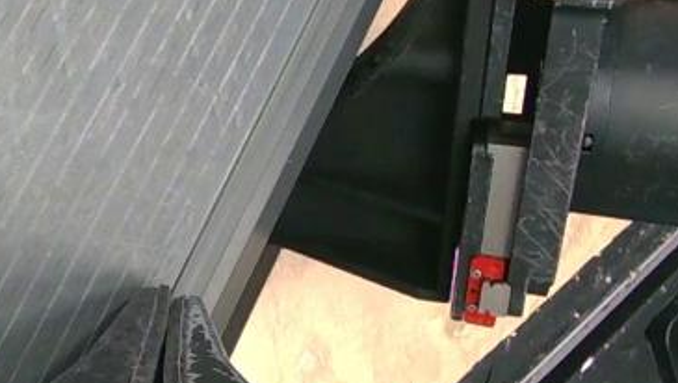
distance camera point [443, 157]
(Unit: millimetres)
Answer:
Roughly 203 millimetres
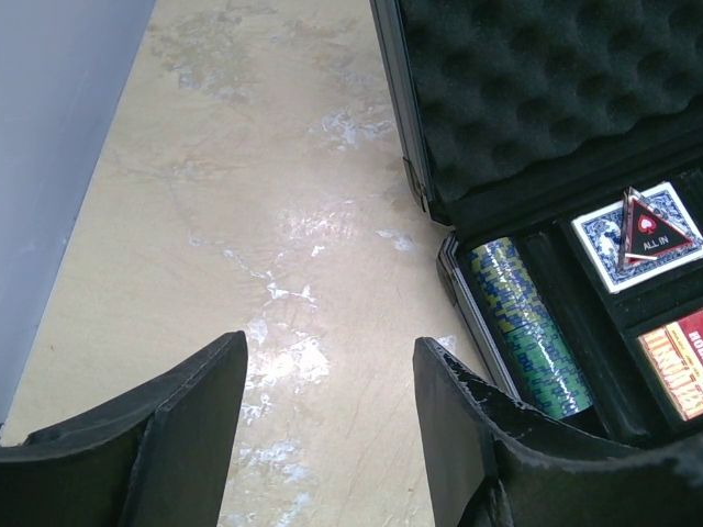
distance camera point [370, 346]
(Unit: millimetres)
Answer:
Roughly 384 millimetres
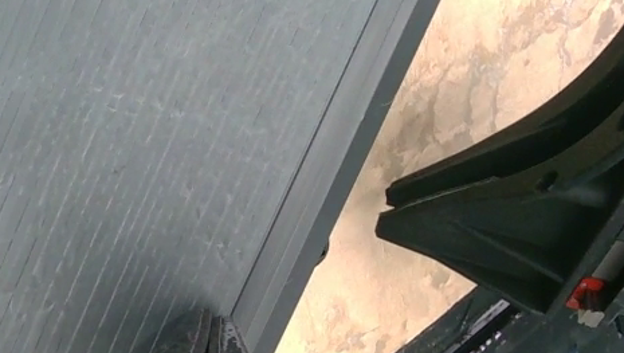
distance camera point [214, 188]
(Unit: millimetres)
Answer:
Roughly 164 millimetres
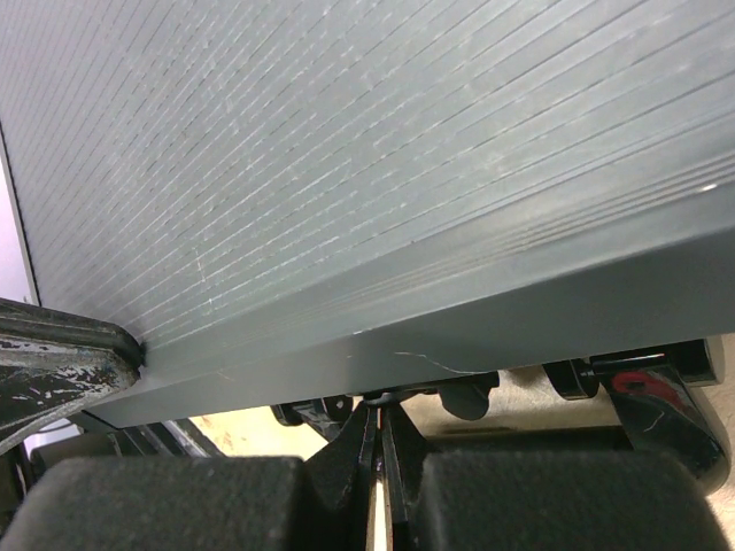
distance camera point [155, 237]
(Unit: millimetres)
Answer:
Roughly 127 millimetres
